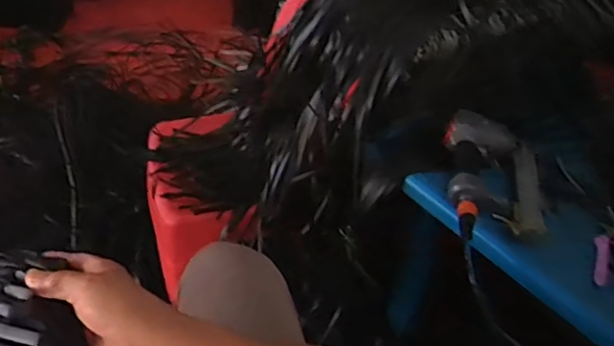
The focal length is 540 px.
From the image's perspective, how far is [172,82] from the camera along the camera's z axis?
1.98m

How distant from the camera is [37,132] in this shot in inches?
64.50

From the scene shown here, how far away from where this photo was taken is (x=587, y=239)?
0.80m

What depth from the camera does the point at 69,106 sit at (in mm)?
1734

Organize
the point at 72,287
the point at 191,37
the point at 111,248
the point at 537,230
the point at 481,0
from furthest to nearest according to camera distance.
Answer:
the point at 191,37 → the point at 111,248 → the point at 481,0 → the point at 537,230 → the point at 72,287

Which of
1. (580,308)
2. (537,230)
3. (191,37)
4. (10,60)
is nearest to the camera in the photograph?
(580,308)

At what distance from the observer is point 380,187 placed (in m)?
0.93

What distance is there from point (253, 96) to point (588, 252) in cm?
85.1

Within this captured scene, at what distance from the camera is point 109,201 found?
4.565ft

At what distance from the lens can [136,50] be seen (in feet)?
7.24

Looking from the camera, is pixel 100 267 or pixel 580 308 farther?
pixel 580 308

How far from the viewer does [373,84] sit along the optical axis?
0.94 meters

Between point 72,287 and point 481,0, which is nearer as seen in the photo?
point 72,287

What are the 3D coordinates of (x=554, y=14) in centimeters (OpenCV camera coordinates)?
(48.2, -30.9, 105.7)

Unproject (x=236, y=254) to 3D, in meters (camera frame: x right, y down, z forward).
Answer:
(-0.095, 0.110, 0.729)

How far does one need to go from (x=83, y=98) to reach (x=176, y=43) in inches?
24.15

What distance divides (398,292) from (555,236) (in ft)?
1.15

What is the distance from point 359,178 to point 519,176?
0.26m

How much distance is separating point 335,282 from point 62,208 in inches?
29.75

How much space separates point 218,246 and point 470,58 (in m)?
0.58

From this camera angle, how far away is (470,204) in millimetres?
772

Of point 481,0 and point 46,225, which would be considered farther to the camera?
point 46,225

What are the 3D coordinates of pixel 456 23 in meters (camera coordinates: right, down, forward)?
(0.257, -0.257, 0.931)
